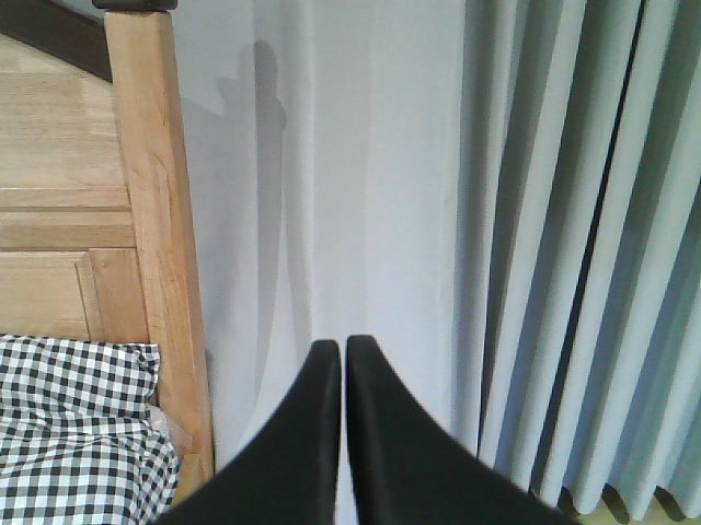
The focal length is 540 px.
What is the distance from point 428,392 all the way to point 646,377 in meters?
0.512

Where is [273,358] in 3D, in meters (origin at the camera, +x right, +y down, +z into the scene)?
(-0.107, 0.195, 0.885)

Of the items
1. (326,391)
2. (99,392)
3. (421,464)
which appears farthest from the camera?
(99,392)

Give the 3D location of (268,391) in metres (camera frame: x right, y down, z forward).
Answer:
(-0.115, 0.250, 0.894)

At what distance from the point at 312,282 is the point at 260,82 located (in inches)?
11.73

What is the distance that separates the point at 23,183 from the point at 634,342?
3.401 feet

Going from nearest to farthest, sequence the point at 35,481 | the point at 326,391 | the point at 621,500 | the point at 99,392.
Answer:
1. the point at 326,391
2. the point at 35,481
3. the point at 99,392
4. the point at 621,500

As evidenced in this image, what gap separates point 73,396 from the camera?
72.4cm

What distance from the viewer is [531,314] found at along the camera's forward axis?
1.029 meters

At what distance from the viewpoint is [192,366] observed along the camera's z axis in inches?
30.74

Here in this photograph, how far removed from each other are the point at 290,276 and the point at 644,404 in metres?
0.802

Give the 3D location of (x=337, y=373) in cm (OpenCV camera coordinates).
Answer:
(0.0, 2.5, 10.0)

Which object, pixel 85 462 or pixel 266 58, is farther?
pixel 266 58

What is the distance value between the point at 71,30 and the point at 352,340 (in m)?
0.650

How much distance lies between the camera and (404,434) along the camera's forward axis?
0.080m

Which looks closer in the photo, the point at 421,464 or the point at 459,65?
the point at 421,464

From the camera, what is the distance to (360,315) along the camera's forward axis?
0.867 meters

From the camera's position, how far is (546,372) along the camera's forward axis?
1036mm

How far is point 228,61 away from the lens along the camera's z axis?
771 mm

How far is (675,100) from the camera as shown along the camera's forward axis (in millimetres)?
879

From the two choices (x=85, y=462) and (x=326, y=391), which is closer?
(x=326, y=391)

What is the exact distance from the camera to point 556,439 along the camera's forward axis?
1.078 m

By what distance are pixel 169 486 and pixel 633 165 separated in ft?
2.746
